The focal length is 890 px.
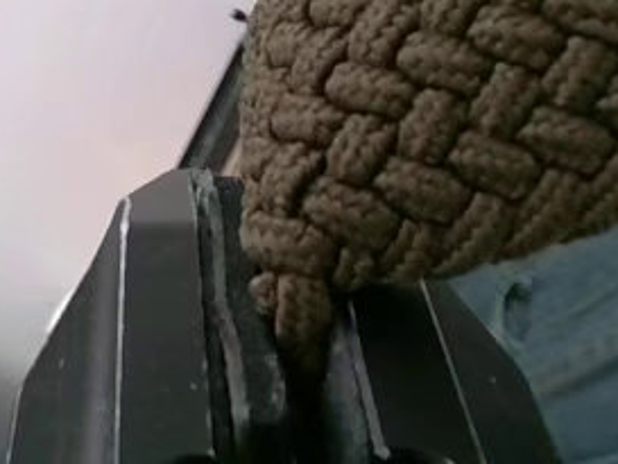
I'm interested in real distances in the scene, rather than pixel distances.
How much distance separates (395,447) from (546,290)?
1.148 feet

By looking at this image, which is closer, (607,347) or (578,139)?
(578,139)

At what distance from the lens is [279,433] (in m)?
0.06

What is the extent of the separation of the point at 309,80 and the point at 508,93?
0.050 ft

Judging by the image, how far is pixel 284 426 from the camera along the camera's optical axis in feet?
0.21

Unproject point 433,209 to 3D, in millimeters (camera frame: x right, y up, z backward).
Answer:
(9, 2, -68)

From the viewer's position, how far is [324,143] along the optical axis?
7.0 cm

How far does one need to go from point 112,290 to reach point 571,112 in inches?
1.47

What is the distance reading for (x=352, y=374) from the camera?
66 millimetres

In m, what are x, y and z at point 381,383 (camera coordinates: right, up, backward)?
(0.005, -0.011, -0.065)

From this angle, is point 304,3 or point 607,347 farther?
point 607,347

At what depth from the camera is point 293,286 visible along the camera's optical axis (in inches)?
2.73

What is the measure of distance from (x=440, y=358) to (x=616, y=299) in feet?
0.96

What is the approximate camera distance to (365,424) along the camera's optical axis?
63 millimetres

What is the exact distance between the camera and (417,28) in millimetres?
69

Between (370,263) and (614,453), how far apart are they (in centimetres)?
26.6

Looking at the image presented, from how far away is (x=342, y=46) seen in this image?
7.0 cm

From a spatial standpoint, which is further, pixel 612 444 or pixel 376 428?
pixel 612 444

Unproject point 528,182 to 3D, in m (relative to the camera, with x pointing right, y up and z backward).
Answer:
(0.016, 0.004, -0.068)

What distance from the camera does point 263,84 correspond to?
2.93 inches
